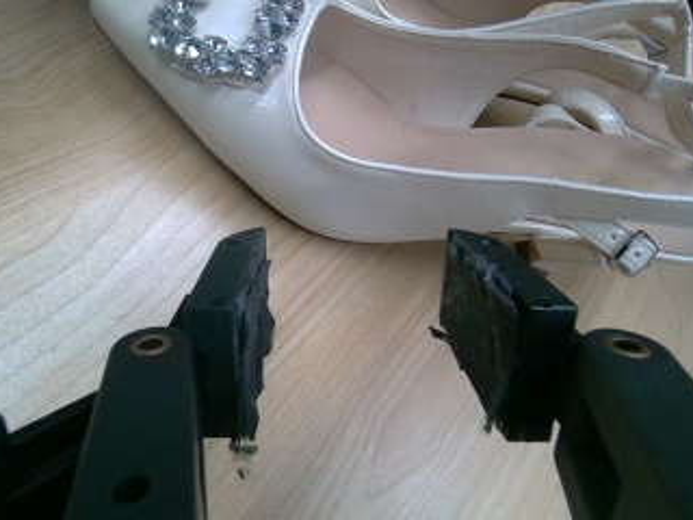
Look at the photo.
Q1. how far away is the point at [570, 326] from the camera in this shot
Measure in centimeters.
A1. 7.6

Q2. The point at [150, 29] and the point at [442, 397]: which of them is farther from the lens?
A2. point at [442, 397]

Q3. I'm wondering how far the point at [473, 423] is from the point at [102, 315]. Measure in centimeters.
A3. 13.7

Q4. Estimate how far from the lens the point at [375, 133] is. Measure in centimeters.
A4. 17.9

